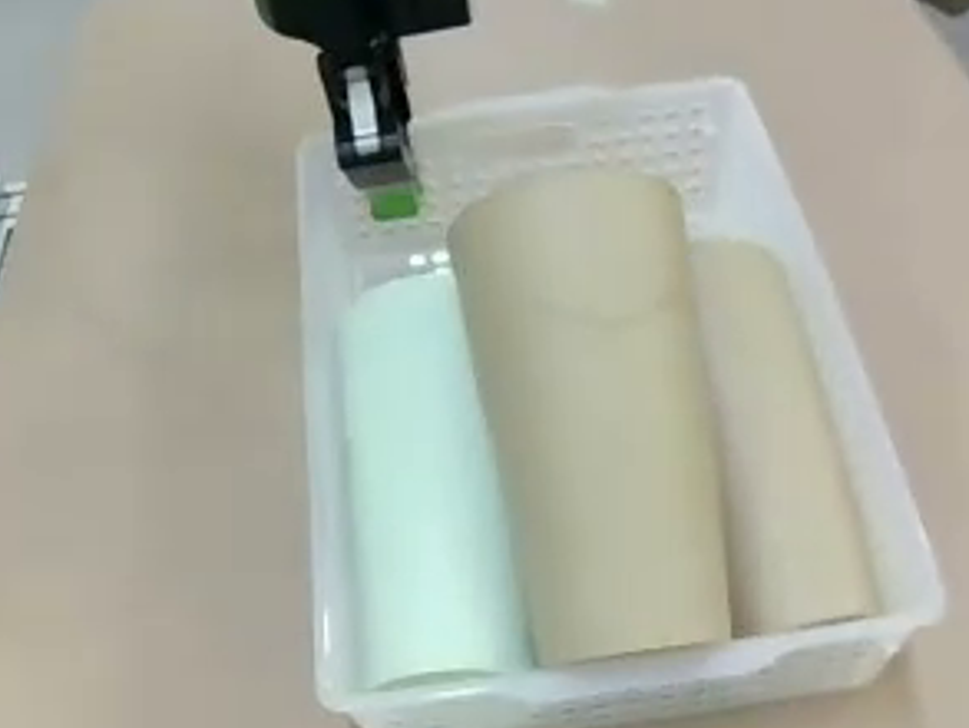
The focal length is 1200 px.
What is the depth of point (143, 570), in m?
0.521
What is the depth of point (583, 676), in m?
0.378
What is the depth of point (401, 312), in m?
0.446
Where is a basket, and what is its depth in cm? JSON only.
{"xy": [699, 134], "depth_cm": 53.8}
